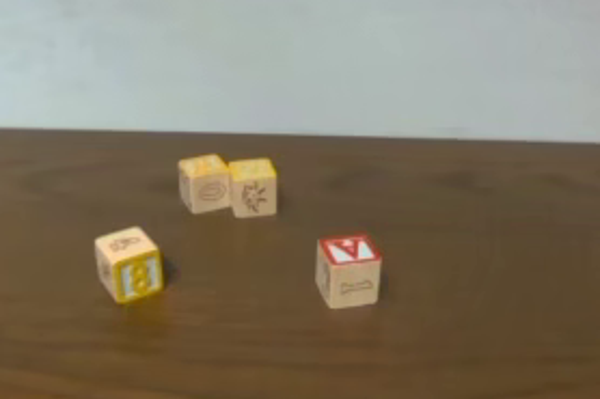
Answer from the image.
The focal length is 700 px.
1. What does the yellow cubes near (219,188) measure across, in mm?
36 mm
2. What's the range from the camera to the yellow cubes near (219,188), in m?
0.486 m
